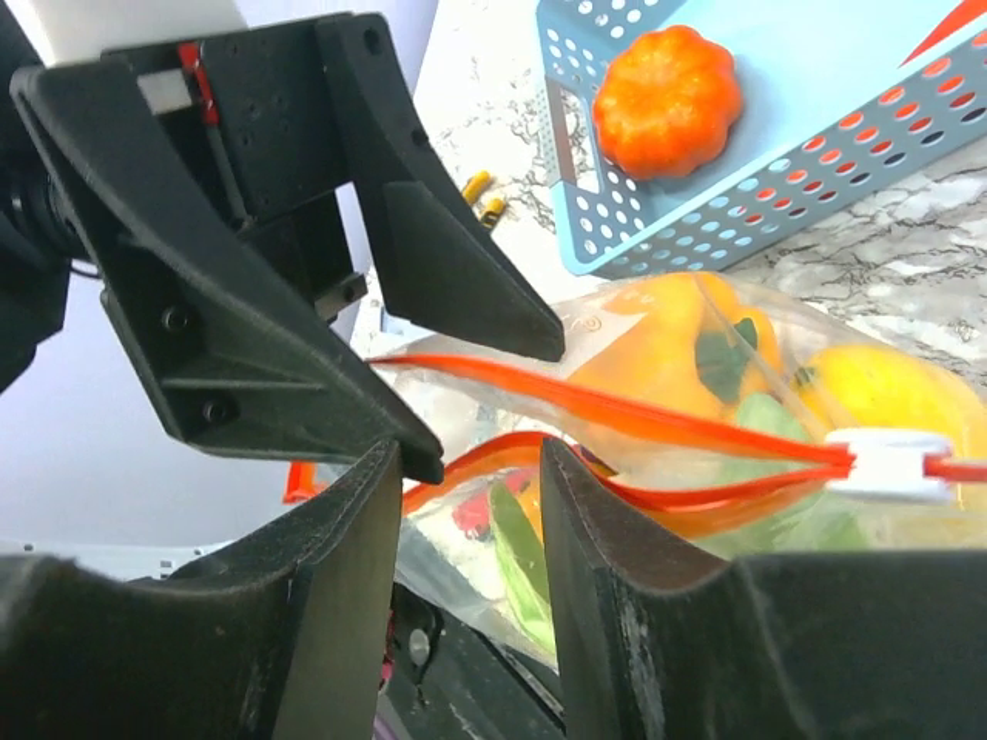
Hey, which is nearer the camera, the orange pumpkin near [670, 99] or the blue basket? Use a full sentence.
Between the orange pumpkin near [670, 99] and the blue basket, the one that comes first in depth is the blue basket.

